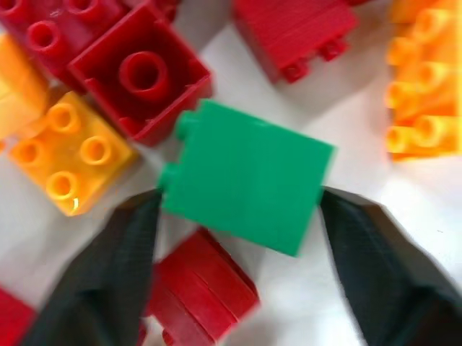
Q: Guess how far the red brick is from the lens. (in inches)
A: 3.7 in
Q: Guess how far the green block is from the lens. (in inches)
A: 3.4 in
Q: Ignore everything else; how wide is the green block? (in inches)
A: 1.7 in
